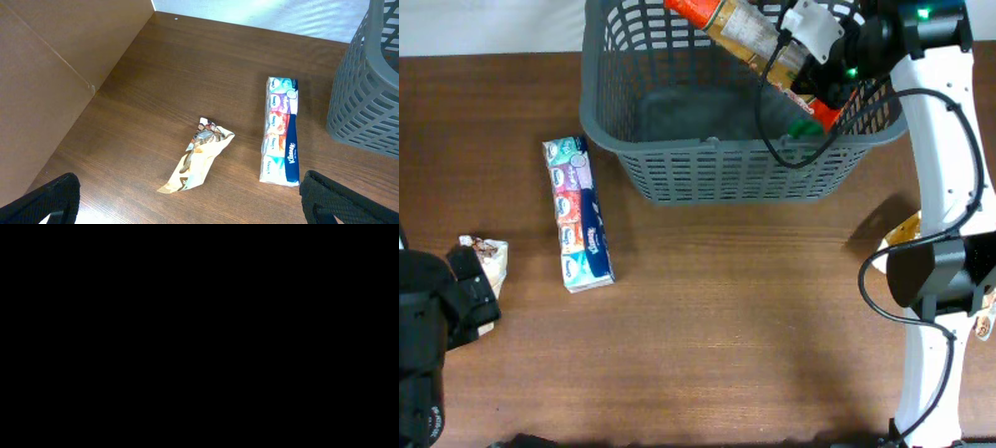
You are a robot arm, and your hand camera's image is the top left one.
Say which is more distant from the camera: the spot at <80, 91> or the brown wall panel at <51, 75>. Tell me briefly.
The spot at <80, 91>.

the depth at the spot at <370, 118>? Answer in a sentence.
It's 33.3 centimetres away.

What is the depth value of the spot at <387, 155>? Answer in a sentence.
I'd estimate 44.5 centimetres.

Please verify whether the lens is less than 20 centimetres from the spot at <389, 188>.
no

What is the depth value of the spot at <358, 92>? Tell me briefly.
Approximately 32.9 centimetres.

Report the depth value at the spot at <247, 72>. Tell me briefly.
Approximately 62.1 centimetres.

